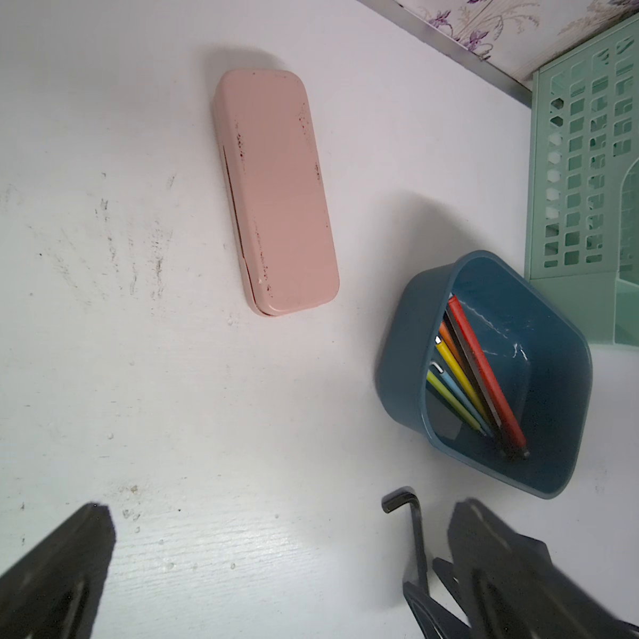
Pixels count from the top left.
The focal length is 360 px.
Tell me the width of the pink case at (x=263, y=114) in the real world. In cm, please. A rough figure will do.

About 7 centimeters.

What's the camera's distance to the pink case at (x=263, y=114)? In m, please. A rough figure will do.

About 0.25 meters.

